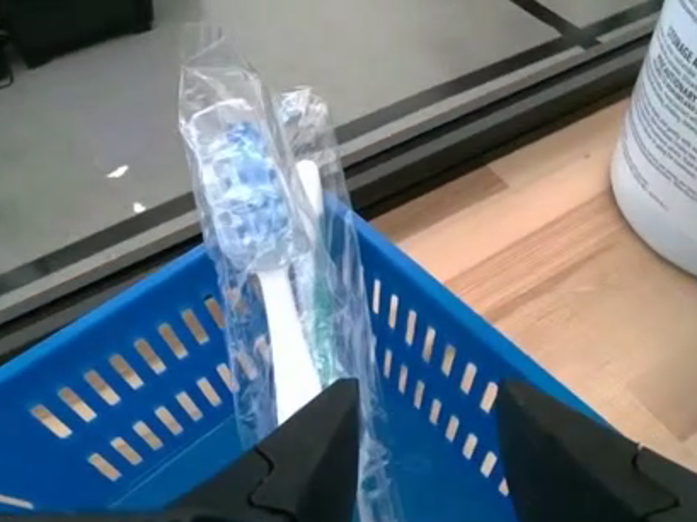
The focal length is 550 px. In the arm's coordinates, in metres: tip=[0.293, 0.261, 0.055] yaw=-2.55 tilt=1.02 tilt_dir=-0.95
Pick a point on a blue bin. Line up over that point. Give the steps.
Blue bin: at (94, 427)
Spot straight below the gripper: (427, 509)
Gap right in the image ≈ -0.088 m
Gap up in the image ≈ 0.013 m
Image right, in the arm's axes = (cos(yaw), sin(yaw)) = (cos(-2.55), sin(-2.55)) = (-0.830, -0.558)
Image up, in the arm's axes = (-sin(yaw), cos(yaw)) = (0.558, -0.830)
Move = gap right × image right + gap up × image up = -0.088 × (-0.830, -0.558) + 0.013 × (0.558, -0.830) = (0.080, 0.038) m
Goal = tip + move = (0.293, 0.261) + (0.080, 0.038) = (0.373, 0.299) m
Length of the move = √(0.080² + 0.038²) = 0.089 m
Lined up before moving (within 0.02 m)? 0.089 ≥ 0.02, so no
